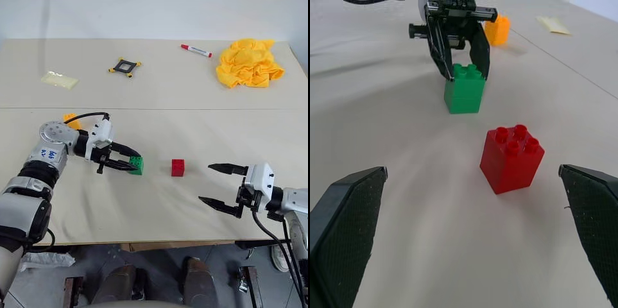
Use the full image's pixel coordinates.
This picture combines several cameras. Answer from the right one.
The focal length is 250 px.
Depth of the spot at pixel (403, 81) from the viewer? Roughly is fine. Reply in plain English.
About 30 cm.
Which is nearer in depth, the red cube located at (511, 157) or the spot at pixel (391, 86)? Reply in plain English.
The red cube located at (511, 157) is nearer.
From where this photo was taken, how far away is the spot at pixel (314, 56)? Roughly is fine. Reply in plain English.
Its depth is about 33 cm.
What distance separates the spot at pixel (580, 237) from the camera? Roughly is fine. Reply in plain English.
It's roughly 9 cm from the lens.
Does the spot at pixel (514, 288) lie farther from the camera than the spot at pixel (437, 173)?
no
What distance separates the spot at pixel (353, 202) from the camera? Roughly is fine. Reply in plain English.
Estimated at 7 cm.
